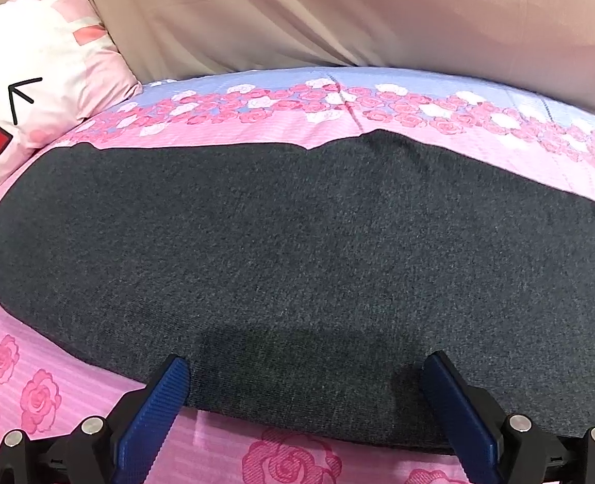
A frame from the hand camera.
the spot at pixel x=201, y=474 depth ... 4 inches
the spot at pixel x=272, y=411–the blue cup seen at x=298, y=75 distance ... Not in frame
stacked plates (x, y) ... Not in frame
pixel of the dark grey pants ... x=306, y=260
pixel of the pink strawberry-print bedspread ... Not in view
the pink rose-print bedspread seen at x=291, y=482 depth from viewpoint ... 4 inches
